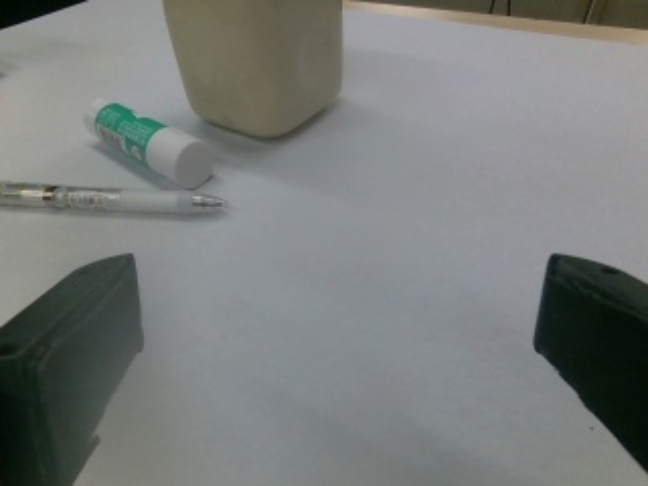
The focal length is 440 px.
Comparing how far point x=501, y=197 and point x=23, y=288 are from the camera, the farther is point x=501, y=197.
Of point x=171, y=286 and point x=616, y=165, the shallower in depth is point x=171, y=286.
Between point x=49, y=82 and point x=574, y=322, the one that comes first in depth is point x=574, y=322.
